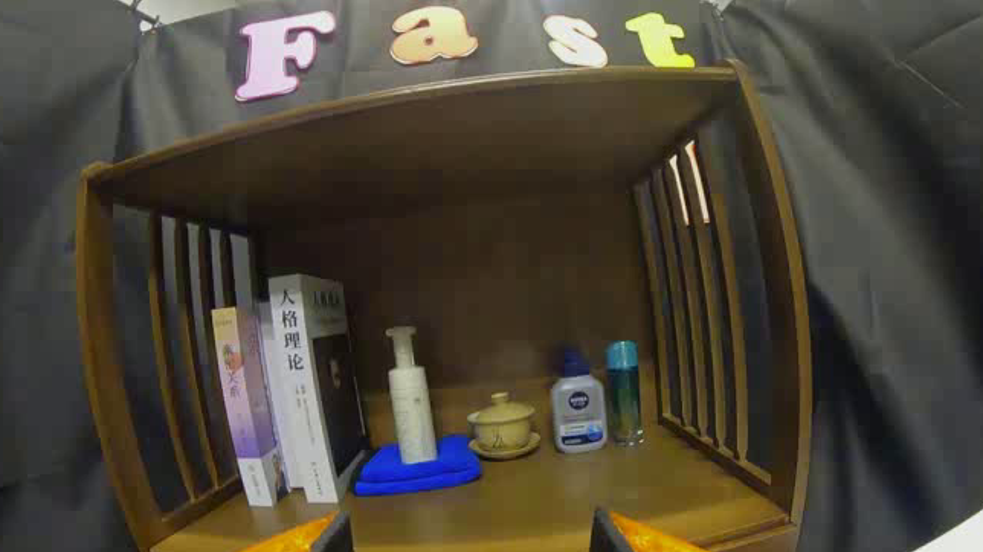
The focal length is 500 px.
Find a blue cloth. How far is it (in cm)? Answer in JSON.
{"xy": [388, 476], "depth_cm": 50.9}
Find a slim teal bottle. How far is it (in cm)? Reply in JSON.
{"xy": [626, 400], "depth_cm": 58.2}
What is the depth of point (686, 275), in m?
0.515
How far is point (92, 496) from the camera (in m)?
0.674
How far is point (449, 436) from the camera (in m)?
0.657
